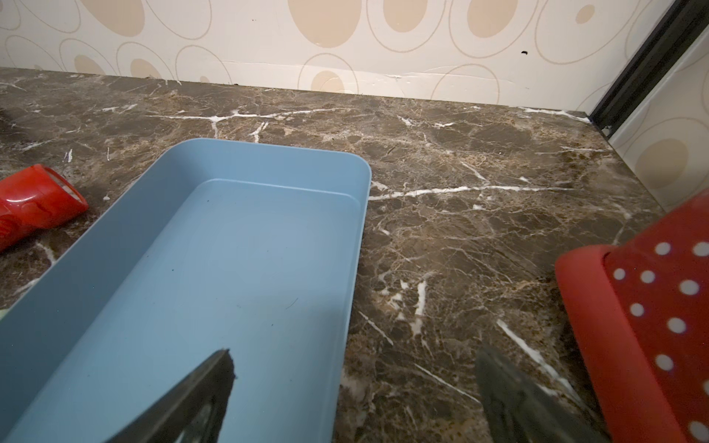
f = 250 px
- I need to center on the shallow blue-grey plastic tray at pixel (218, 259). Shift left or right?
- Left
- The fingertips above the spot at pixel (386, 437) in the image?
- Yes
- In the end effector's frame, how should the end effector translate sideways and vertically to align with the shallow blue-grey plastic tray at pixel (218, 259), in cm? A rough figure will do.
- Left 11 cm and down 3 cm
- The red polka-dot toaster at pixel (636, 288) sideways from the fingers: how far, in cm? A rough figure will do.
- Right 15 cm
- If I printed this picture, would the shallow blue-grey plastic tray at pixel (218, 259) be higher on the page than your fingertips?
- Yes
